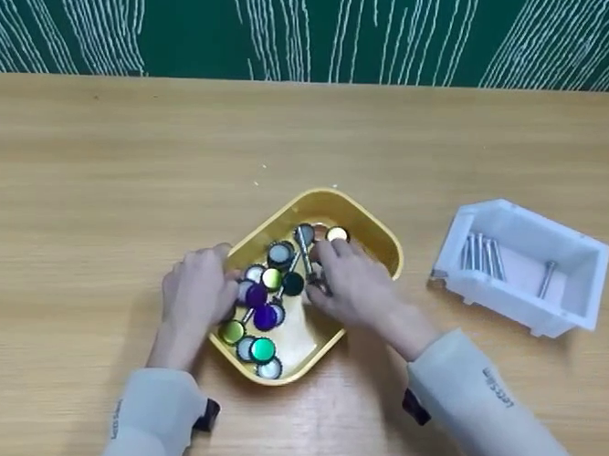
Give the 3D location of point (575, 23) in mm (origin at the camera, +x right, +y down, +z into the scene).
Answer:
(404, -305, 709)

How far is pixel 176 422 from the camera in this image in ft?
1.453

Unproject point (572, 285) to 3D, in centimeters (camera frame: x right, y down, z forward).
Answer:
(35.9, 7.6, 64.3)

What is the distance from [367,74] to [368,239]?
321mm

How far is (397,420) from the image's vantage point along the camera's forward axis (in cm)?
55.6

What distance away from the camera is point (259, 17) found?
0.692 metres

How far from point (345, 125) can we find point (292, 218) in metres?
0.212

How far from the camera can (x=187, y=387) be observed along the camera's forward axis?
46.0 centimetres

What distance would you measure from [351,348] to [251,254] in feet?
0.563

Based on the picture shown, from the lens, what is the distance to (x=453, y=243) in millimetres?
629

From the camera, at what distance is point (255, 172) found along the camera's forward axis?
2.332ft

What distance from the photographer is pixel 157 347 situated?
1.604ft

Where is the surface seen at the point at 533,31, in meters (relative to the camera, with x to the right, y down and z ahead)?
(0.346, -0.298, 0.718)

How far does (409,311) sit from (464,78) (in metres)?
0.506

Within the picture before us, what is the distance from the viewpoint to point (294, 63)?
2.543 ft

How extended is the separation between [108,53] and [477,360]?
2.253 feet

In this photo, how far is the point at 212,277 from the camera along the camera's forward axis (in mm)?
527

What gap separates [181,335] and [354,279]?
0.610 feet
